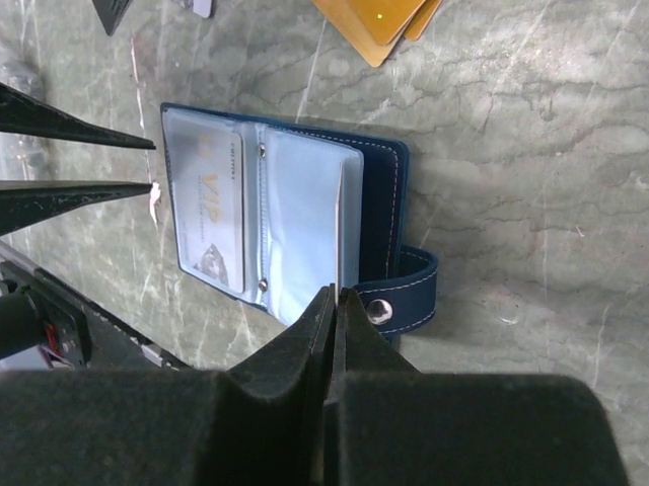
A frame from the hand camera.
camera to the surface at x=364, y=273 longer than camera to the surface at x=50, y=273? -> No.
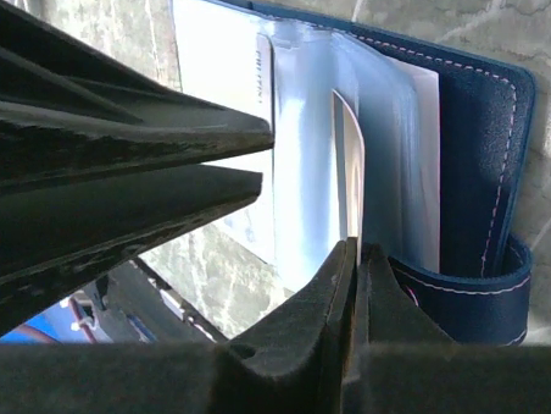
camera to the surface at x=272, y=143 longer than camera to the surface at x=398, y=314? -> Yes.
